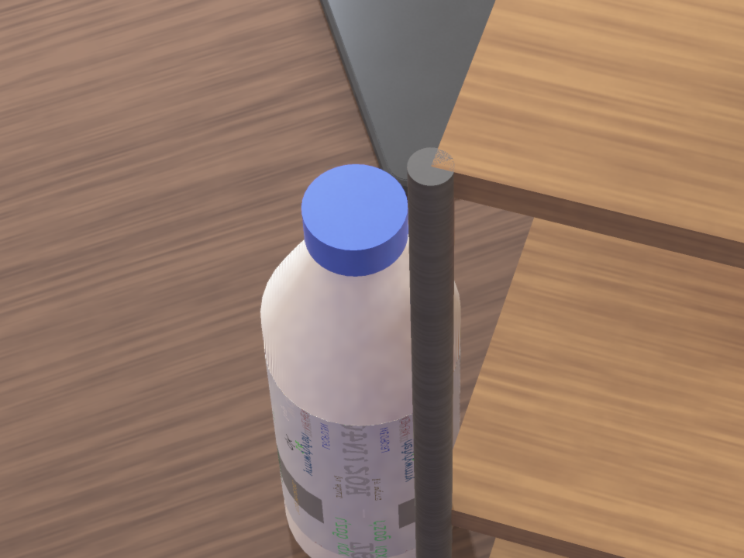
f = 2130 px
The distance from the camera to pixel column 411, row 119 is 82.9 centimeters.
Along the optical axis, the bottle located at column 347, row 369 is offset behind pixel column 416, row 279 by 15.3 centimeters.
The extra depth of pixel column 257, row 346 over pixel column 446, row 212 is 33.3 centimeters.
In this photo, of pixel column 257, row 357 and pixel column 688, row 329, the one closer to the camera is pixel column 688, row 329.
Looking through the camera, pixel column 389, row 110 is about 83.2 centimeters away.
